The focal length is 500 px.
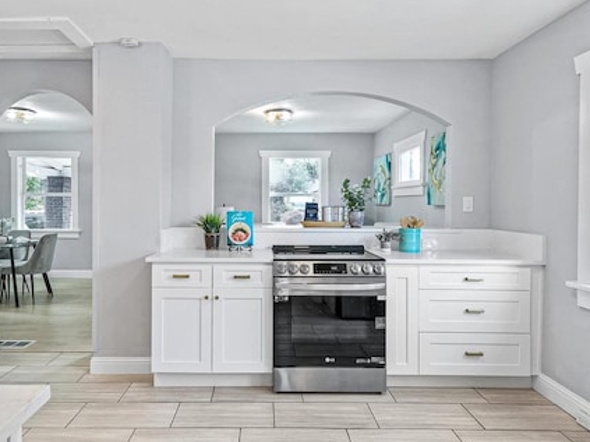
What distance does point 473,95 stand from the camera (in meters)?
4.08

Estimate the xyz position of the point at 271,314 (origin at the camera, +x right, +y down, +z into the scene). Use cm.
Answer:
(-16, 62, 334)

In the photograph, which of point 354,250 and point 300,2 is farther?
point 354,250

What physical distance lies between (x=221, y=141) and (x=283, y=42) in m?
4.83

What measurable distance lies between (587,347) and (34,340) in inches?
166

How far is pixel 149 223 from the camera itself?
3598 millimetres

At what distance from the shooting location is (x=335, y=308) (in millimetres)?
3289

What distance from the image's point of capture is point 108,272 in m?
3.58

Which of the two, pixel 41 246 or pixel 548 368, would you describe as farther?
pixel 41 246

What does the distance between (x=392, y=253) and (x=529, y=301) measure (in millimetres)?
932

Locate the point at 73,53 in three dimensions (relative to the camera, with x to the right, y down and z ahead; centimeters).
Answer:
(-171, -129, 373)

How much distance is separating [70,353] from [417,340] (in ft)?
8.97

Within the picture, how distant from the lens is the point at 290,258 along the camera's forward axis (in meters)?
3.33

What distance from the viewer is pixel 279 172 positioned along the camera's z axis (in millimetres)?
8265

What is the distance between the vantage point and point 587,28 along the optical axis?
2.93 m

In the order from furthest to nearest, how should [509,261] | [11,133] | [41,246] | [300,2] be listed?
1. [11,133]
2. [41,246]
3. [509,261]
4. [300,2]

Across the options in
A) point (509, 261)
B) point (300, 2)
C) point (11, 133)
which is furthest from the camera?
point (11, 133)

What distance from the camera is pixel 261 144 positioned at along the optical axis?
828 cm

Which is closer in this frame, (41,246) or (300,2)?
(300,2)

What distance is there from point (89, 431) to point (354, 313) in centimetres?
171

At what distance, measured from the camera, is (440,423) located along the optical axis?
9.57 ft

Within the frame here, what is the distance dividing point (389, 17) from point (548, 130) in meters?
1.24

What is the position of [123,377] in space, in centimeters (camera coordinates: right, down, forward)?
(-123, 112, 355)
